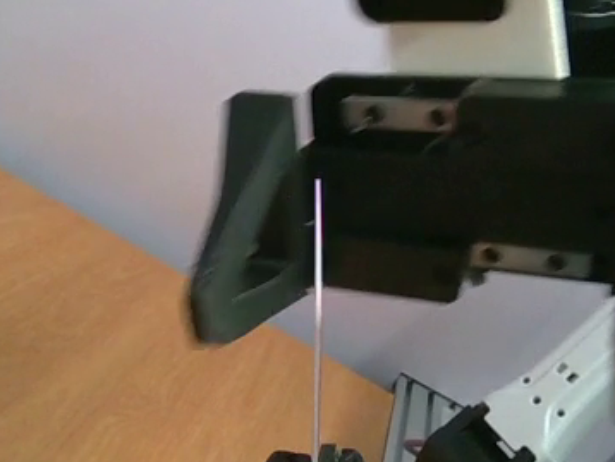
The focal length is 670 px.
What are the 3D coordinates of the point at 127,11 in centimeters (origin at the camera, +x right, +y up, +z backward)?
(-20.6, 25.3, -77.9)

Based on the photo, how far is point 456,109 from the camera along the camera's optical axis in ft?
0.61

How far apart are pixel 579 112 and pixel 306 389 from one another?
0.58 m

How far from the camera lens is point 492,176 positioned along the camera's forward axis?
19.5 cm

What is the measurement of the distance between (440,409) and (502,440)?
1.106 feet

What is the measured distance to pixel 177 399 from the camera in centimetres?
59.7

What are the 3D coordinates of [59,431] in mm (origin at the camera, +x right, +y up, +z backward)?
(-187, -151, -501)

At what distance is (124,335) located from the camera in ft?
2.11

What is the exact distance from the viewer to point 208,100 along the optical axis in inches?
30.88

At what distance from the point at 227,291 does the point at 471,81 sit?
0.311 ft

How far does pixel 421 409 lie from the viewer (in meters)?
0.78

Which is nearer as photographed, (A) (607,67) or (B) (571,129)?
(B) (571,129)

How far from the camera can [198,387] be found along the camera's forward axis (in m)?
0.62

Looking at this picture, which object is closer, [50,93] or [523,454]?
[523,454]

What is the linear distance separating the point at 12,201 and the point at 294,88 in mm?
346

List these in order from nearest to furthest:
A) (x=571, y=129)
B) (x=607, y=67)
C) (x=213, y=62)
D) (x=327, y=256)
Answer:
(x=571, y=129)
(x=327, y=256)
(x=607, y=67)
(x=213, y=62)

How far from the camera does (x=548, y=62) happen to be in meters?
0.19

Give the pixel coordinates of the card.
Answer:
(316, 323)
